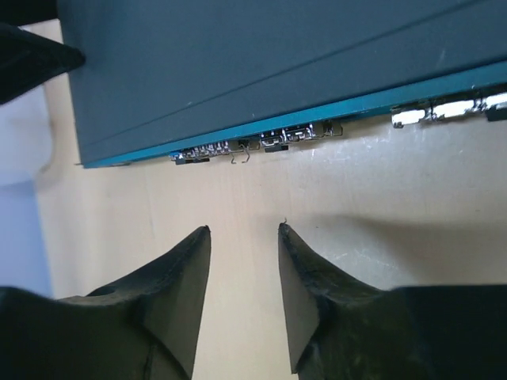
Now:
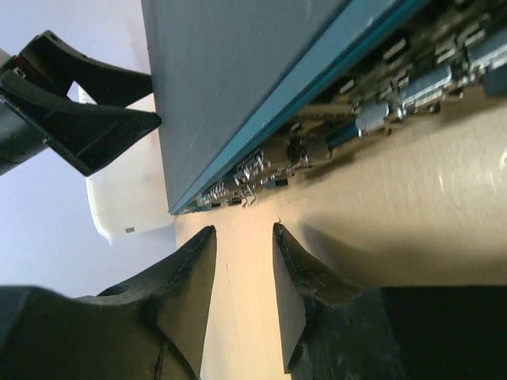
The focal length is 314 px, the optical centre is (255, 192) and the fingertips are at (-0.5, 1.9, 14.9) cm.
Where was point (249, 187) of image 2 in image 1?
[245, 147]
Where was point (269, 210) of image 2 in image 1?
[249, 174]
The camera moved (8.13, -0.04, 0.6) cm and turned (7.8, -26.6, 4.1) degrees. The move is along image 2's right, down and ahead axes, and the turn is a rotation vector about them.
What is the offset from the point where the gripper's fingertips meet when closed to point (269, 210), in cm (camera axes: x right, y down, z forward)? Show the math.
Same point in image 1: (249, 174)
Lens distortion: small
With the camera's turn undone = (249, 174) rotated by (-7.8, 26.6, -4.1) degrees = (405, 213)
Parallax in x = 405 − 269 = 136 px
Pixels from centre = 405 − 255 = 150 px
Depth = (focal length × move right − pixels from centre × move ahead) / parallax = (314 × 8.13 − 150 × 0.6) / 136 = (2552.82 − 90) / 136 = 2462.82 / 136 = 18.1 cm
Right of the camera = (x − centre x) × depth / focal length = (269 − 255) × 18.1 / 314 = 0.8 cm
Down from the camera = (y − centre y) × depth / focal length = (210 − 192) × 18.1 / 314 = 1.0 cm
From the fingertips = (right, down, depth) − fingertips = (0.8, 1.0, 18.1) − (-0.5, 1.9, 14.9) = (1.3, -0.9, 3.2) cm
Between the fingers? no
